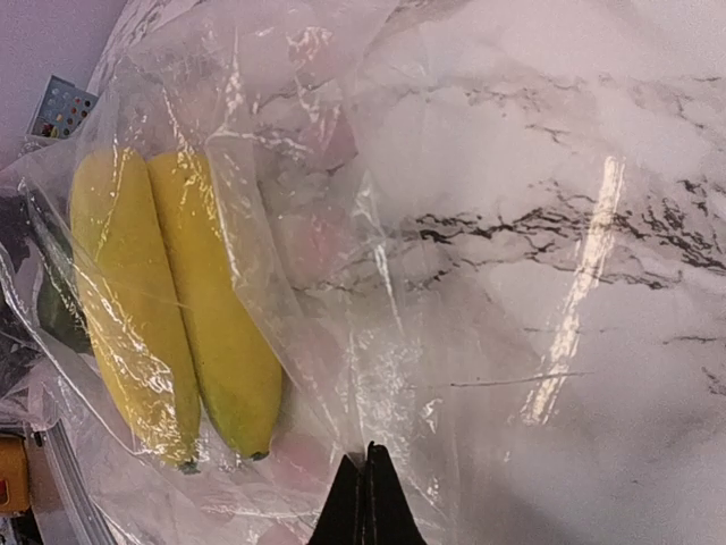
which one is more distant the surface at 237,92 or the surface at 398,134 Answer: The surface at 237,92.
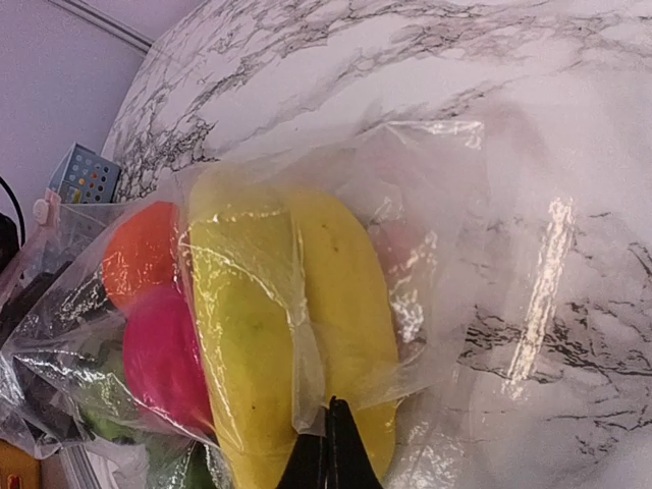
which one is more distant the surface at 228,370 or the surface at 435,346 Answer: The surface at 435,346.
